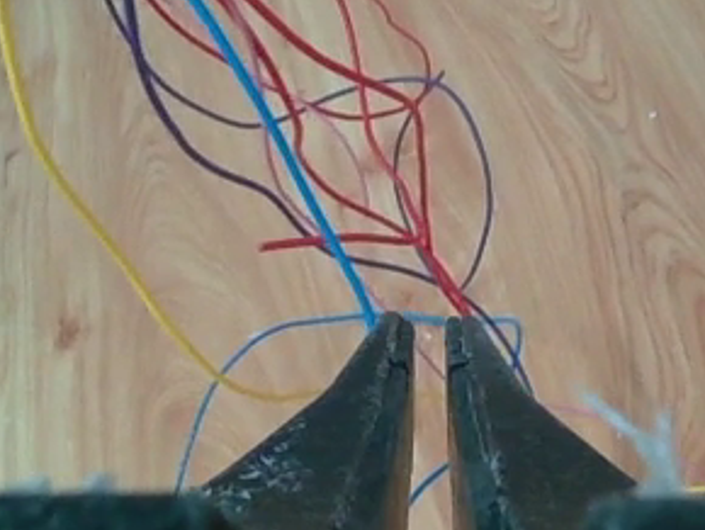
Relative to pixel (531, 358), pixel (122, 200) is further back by 4.7in.
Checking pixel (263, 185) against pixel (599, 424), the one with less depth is pixel (599, 424).
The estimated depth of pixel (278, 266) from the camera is 16.7in.
